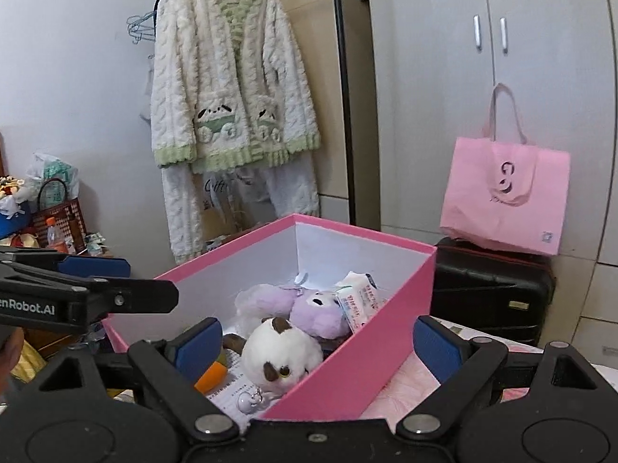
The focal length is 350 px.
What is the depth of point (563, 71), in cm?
65.1
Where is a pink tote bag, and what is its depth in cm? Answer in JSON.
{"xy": [507, 197], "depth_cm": 76.4}
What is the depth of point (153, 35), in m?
1.097
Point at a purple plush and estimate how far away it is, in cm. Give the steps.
Pixel: (311, 308)
Edges: (290, 315), (344, 315)
Size in pixels = 344 - 290 = 54 px
Real size: about 5.0 cm
Distance from the camera = focal length * real size / size in pixels = 350 * 5.0 / 54 = 32.4 cm
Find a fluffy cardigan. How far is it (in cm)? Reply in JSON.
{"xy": [231, 79], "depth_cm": 95.1}
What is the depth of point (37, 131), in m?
1.010
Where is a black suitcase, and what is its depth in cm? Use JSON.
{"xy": [491, 291], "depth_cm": 76.1}
